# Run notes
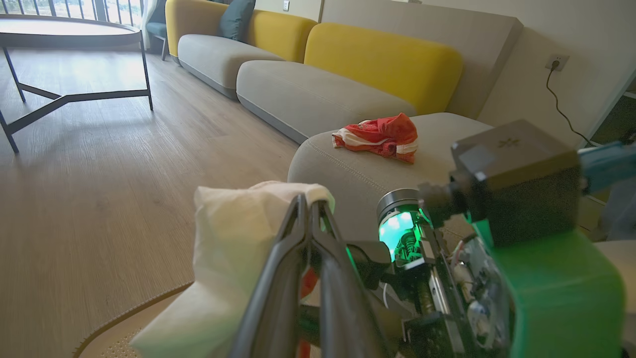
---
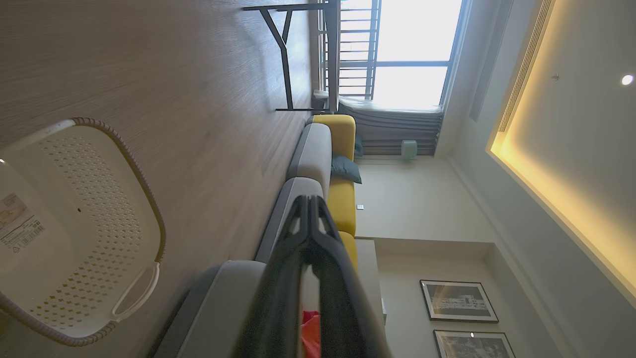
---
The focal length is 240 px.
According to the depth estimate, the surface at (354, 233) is 2437mm from the camera.
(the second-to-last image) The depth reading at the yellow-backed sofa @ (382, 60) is 1526mm.
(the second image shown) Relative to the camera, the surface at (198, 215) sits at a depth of 863mm.
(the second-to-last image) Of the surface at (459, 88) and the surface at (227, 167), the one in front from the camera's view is the surface at (227, 167).
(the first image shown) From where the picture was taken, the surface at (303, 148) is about 735mm away.
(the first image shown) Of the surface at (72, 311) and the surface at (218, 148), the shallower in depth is the surface at (72, 311).
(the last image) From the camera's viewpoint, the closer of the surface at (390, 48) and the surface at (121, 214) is the surface at (121, 214).
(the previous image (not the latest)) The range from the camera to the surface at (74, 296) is 557mm.
